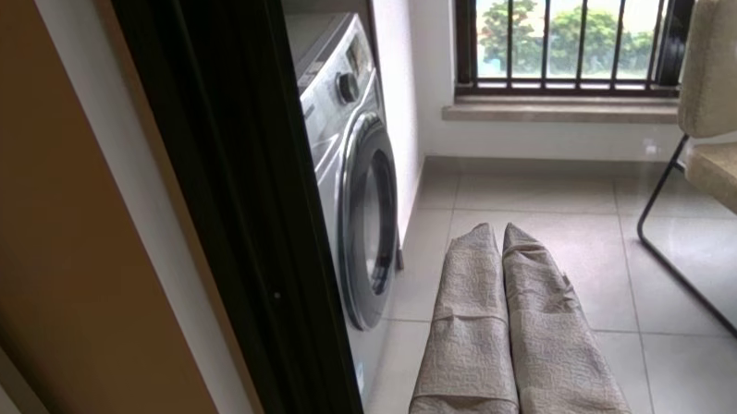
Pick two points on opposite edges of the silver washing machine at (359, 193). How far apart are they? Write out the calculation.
Actual span ≈ 79.0 cm
Edges: (325, 15), (386, 334)
Apparent span = sqrt((386 - 325)^2 + (334 - 15)^2) = 325 px
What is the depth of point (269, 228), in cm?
72.4
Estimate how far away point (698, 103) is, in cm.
159.6
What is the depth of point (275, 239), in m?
0.734
